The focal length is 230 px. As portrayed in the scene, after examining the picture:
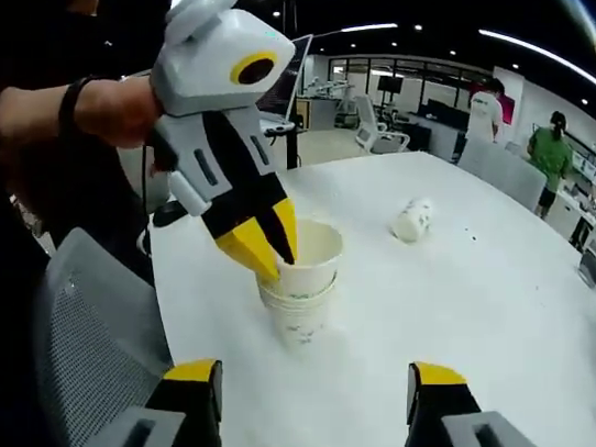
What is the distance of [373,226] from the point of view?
44.5cm

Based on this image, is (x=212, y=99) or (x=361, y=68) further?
(x=361, y=68)

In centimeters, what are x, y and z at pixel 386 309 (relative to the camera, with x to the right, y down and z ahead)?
(11.9, 11.4, 28.0)

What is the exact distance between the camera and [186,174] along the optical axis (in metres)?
0.126

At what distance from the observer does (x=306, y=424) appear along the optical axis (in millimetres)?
162

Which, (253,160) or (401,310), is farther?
(401,310)

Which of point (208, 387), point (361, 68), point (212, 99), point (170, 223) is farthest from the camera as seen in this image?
point (361, 68)

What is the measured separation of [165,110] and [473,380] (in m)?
0.401

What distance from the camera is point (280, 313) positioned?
196 millimetres

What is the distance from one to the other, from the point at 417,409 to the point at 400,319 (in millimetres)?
232

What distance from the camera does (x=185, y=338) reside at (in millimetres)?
243

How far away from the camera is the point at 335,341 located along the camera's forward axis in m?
0.245

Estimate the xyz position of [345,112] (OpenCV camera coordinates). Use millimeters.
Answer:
(1052, -2602, 4843)

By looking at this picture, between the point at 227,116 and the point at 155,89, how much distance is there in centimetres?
6.0

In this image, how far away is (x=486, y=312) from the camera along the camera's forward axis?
0.256 meters

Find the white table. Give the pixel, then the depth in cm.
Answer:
(444,300), 28.5 cm

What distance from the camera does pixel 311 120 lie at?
4.595 metres

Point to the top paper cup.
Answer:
(310, 258)

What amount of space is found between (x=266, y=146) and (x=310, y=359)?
0.222m
